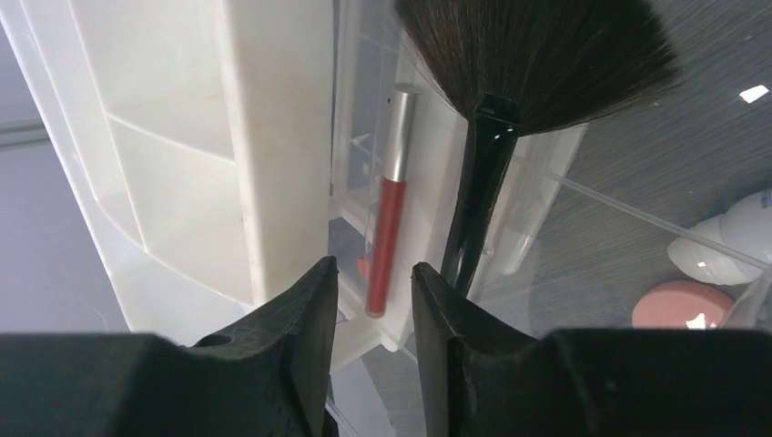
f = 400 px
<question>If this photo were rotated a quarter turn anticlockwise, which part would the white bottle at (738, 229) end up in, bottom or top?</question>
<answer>top</answer>
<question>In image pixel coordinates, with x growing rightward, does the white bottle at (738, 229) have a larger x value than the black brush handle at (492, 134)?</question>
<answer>yes</answer>
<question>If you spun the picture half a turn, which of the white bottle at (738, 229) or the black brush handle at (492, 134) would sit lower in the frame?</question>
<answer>the black brush handle</answer>
